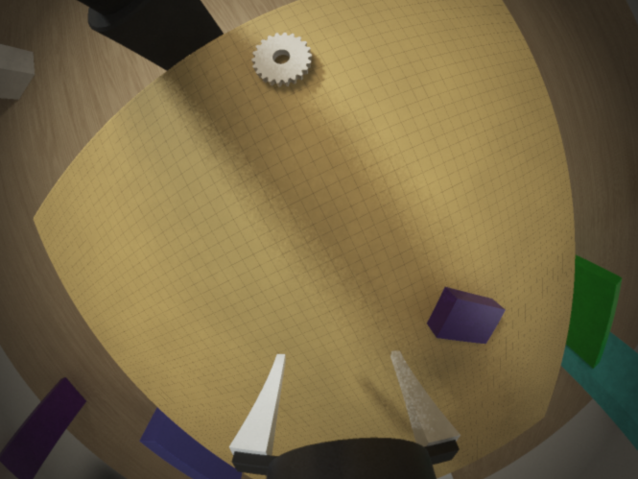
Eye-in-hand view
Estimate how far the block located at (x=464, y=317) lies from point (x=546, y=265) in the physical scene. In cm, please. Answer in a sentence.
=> The actual distance between point (x=546, y=265) and the block located at (x=464, y=317) is close to 12.6 centimetres.
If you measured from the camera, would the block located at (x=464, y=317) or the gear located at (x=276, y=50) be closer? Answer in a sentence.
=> Of the block located at (x=464, y=317) and the gear located at (x=276, y=50), the lower depth value goes to the gear.
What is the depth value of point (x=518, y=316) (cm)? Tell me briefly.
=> The camera sees point (x=518, y=316) at a depth of 20.9 centimetres.
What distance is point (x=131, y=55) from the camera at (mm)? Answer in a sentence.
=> From where the picture was taken, point (x=131, y=55) is about 726 millimetres away.
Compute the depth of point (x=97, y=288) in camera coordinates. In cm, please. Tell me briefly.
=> The camera is separated from point (x=97, y=288) by 18.4 centimetres.
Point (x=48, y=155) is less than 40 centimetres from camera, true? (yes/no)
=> no
